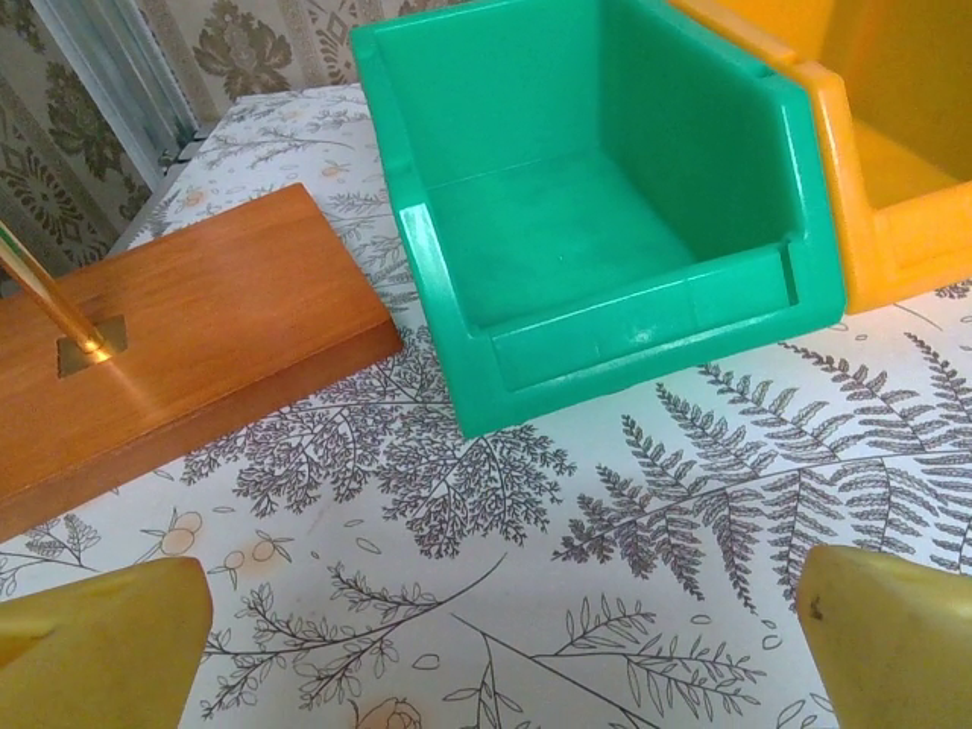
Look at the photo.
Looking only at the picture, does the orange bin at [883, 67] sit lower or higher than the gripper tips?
Higher.
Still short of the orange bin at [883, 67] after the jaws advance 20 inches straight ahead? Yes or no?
No.
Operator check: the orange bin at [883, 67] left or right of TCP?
right
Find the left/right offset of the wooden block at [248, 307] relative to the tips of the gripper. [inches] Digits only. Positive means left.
3.9
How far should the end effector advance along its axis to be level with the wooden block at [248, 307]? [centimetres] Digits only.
15.0
